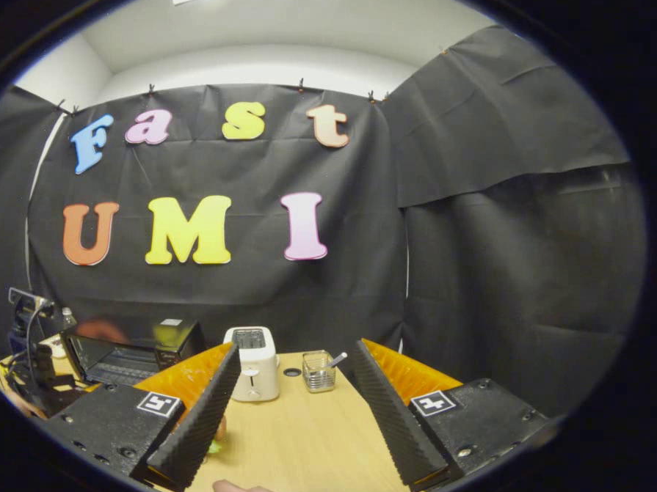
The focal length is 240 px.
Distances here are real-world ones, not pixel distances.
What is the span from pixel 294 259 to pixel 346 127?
76.6 cm

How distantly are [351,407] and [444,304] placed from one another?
1.793 feet

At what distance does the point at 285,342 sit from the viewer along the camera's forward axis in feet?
2.788

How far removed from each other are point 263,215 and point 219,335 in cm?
55.7

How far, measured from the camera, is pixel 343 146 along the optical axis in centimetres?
99.9

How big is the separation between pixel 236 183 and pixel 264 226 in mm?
236

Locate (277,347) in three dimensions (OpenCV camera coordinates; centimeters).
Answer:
(-18.7, 45.3, 83.7)

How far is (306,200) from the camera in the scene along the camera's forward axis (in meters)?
0.923

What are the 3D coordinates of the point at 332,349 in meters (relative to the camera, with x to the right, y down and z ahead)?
(0.029, 0.485, 0.900)

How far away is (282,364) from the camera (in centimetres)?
63.6

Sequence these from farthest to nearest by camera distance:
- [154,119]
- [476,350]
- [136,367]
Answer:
[154,119] → [476,350] → [136,367]

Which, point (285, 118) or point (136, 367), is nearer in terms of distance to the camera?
point (136, 367)

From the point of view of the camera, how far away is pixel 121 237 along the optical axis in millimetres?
672

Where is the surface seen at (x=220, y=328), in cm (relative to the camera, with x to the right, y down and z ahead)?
(-39.9, 36.0, 77.8)

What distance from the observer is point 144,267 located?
703 mm

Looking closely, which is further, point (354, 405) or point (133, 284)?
point (133, 284)

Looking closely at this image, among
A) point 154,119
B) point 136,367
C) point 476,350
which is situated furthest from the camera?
point 154,119

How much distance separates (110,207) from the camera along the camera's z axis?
2.142 ft

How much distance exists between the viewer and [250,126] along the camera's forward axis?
895 mm

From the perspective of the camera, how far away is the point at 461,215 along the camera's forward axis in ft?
2.324

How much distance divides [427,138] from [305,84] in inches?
29.86

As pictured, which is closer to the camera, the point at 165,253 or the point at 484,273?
the point at 484,273

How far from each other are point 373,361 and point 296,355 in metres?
0.716
